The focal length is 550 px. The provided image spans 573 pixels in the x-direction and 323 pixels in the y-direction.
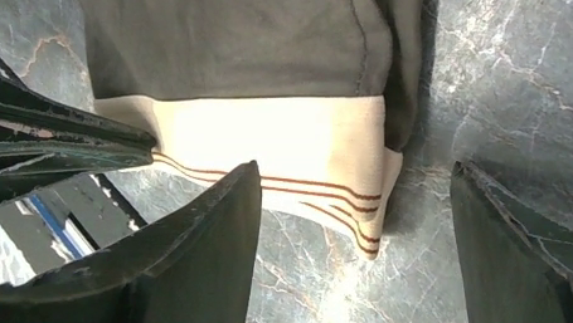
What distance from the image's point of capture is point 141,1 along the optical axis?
21.5cm

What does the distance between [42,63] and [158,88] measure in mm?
124

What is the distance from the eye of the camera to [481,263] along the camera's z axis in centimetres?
11.0

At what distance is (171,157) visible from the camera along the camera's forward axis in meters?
0.229

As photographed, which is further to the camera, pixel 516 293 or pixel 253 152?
pixel 253 152

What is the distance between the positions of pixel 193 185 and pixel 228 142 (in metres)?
0.047

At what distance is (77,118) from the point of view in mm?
217

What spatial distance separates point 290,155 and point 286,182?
10 millimetres

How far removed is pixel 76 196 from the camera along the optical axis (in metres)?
0.323

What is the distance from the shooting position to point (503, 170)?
0.459 feet

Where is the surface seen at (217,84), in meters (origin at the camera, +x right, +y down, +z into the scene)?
(-0.024, -0.028, 0.197)

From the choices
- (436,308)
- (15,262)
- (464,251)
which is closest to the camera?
(464,251)

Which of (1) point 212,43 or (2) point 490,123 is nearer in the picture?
(2) point 490,123

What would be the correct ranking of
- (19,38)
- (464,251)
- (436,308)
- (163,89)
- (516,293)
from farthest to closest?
(19,38)
(163,89)
(436,308)
(464,251)
(516,293)

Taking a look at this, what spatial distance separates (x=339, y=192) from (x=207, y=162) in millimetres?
66

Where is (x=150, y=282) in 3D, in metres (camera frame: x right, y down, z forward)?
(-0.017, 0.016, 0.076)

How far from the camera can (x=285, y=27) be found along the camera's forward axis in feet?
0.551

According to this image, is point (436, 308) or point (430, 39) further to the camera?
point (436, 308)

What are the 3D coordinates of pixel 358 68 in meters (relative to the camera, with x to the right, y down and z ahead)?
(0.021, -0.027, 0.154)

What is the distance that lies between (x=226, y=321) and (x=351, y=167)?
0.208 ft

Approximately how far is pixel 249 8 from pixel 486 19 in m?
0.078

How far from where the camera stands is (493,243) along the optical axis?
0.326ft

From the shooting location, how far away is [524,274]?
0.263ft
